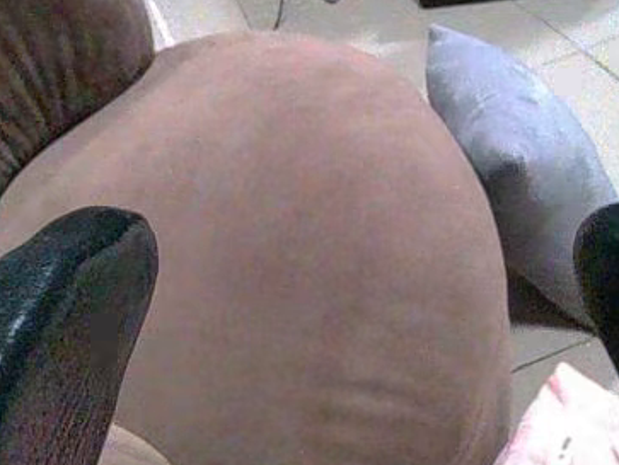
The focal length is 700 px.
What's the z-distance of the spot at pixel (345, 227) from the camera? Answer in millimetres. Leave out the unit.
582

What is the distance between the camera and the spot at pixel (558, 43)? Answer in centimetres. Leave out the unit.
129.2

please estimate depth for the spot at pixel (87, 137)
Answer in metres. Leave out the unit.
0.837

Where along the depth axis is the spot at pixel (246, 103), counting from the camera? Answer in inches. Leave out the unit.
29.1

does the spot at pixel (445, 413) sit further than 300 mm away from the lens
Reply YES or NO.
YES

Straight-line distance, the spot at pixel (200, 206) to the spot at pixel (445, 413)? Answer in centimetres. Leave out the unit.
28.7

